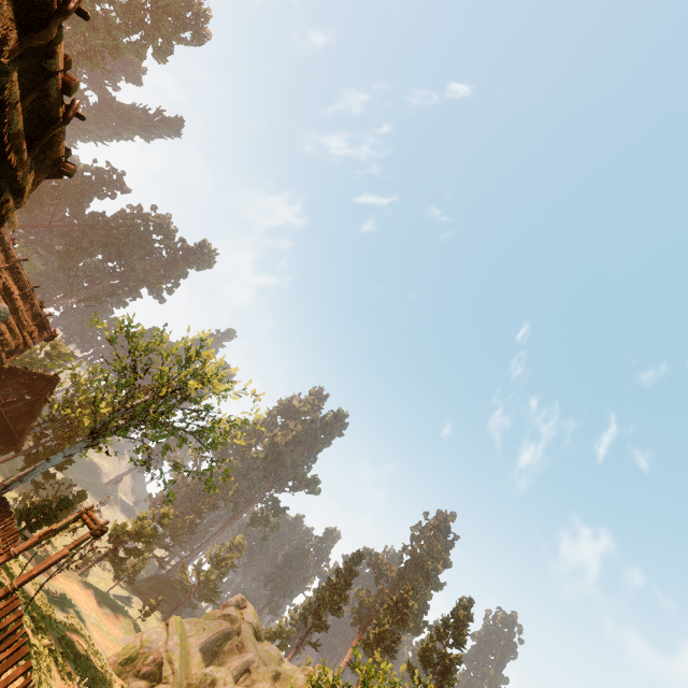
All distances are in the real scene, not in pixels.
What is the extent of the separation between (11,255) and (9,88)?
21753mm

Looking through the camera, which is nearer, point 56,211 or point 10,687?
point 10,687

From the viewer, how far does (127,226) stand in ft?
236

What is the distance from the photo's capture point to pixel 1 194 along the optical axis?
244 inches

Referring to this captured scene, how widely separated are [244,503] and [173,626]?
168ft

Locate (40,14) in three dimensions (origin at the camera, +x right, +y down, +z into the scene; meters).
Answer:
(-4.46, -4.83, 5.05)

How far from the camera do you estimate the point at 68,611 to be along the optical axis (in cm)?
2742

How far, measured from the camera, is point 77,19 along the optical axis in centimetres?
4888

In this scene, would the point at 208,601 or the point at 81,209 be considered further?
the point at 81,209

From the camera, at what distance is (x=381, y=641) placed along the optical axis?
4494 cm

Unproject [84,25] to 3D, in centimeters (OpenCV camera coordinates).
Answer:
(-3726, -4575, 4938)

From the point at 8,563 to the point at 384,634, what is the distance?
1628 inches

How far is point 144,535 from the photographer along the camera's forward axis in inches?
1746

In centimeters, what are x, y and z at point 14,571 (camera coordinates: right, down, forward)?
(-2317, 1599, 2419)

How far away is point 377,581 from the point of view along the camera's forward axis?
68125mm

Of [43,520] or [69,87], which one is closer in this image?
[69,87]

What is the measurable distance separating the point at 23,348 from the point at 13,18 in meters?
22.9

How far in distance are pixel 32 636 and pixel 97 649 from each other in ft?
57.6

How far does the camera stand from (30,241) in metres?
69.9

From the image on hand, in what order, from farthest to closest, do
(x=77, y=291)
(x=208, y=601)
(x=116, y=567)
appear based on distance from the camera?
(x=77, y=291) > (x=208, y=601) > (x=116, y=567)

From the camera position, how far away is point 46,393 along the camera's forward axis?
30375mm

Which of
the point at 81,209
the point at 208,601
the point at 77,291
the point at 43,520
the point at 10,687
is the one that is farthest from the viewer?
the point at 77,291

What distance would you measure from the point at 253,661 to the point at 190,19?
99.2 m
